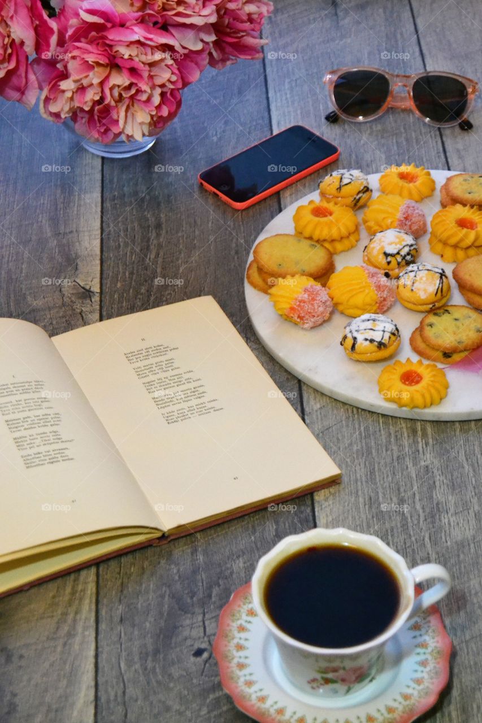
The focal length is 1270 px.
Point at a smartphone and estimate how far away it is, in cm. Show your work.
Pixel: (268, 166)
Opposite edges: (208, 190), (332, 143)
Apparent size = √((332 − 208)² + (190 − 143)²) = 133 px
Physical size ≈ 11.4 cm
Distance from the camera = focal length × physical size / apparent size = 1270 × 11.4 / 133 = 108.9 cm
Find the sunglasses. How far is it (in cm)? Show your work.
Pixel: (417, 98)
Opposite edges: (329, 90), (472, 99)
Apparent size = √((472 − 329)² + (99 − 90)²) = 143 px
Physical size ≈ 12.8 cm
Distance from the camera = focal length × physical size / apparent size = 1270 × 12.8 / 143 = 113.7 cm
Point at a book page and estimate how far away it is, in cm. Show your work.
Pixel: (192, 411)
Opposite edges: (85, 327), (291, 490)
Apparent size = √((291 − 85)² + (490 − 327)²) = 263 px
Physical size ≈ 18.5 cm
Distance from the camera = focal length × physical size / apparent size = 1270 × 18.5 / 263 = 89.3 cm
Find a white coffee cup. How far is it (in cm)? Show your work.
Pixel: (355, 656)
Opposite edges: (285, 674), (401, 557)
Apparent size = √((401 − 285)² + (674 − 557)²) = 165 px
Physical size ≈ 9.3 cm
Distance from the camera = focal length × physical size / apparent size = 1270 × 9.3 / 165 = 71.6 cm
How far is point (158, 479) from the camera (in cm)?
84.9
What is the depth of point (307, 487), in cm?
84.9
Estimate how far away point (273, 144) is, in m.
1.104
